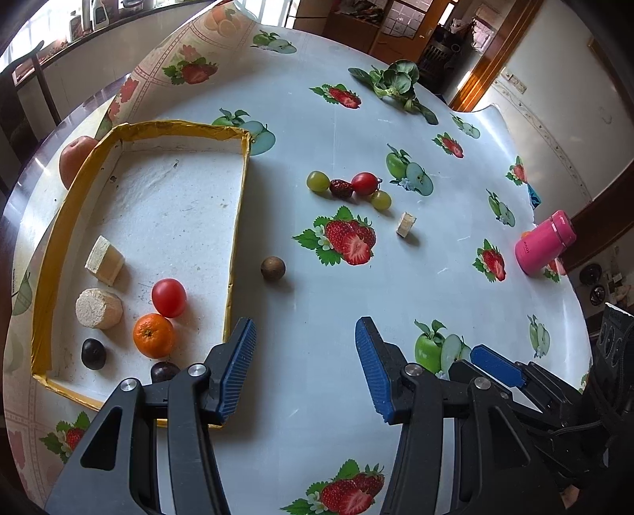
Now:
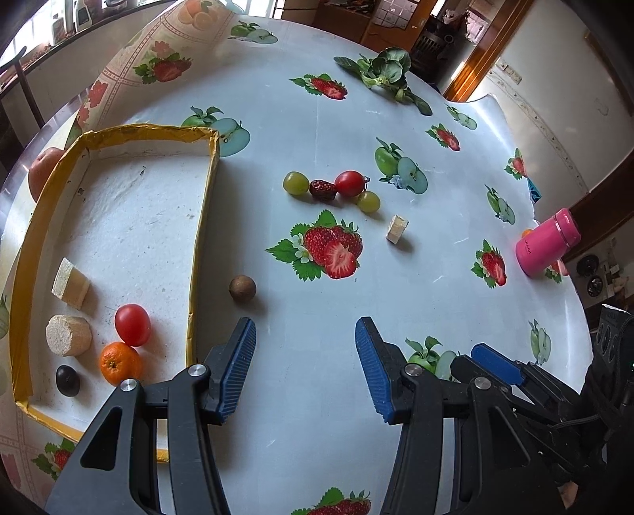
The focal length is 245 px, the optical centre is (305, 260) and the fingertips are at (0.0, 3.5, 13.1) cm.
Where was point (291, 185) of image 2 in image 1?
[314, 183]
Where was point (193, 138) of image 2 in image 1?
[226, 137]
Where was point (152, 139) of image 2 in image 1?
[186, 135]
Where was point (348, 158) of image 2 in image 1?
[362, 161]
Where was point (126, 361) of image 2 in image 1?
[162, 330]
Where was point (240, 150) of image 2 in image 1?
[266, 150]
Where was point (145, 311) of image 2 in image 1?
[182, 286]
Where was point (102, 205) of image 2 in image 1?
[135, 192]
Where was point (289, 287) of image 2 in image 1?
[313, 270]
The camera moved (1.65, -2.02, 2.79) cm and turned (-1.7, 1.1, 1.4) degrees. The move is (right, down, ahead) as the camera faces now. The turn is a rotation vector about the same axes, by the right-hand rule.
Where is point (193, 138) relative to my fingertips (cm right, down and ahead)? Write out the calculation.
Match in image 1: (226, 137)
Lens distortion: too large to triangulate
Depth ≈ 21.7 cm
Right of the camera ≈ -11.8 cm
Down from the camera ≈ -12.9 cm
Offset = (right, down, depth) - fingertips = (-11.8, -12.9, 21.7) - (0.0, 3.5, 13.1) = (-11.8, -16.4, 8.6) cm
If I closed now, would that point be between the fingertips? no
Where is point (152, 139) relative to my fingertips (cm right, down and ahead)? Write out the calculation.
Match in image 1: (186, 135)
Lens distortion: too large to triangulate
Depth ≈ 20.6 cm
Right of the camera ≈ -16.8 cm
Down from the camera ≈ -13.3 cm
Offset = (right, down, depth) - fingertips = (-16.8, -13.3, 20.6) - (0.0, 3.5, 13.1) = (-16.8, -16.8, 7.5) cm
If I closed now, would that point be between the fingertips? no
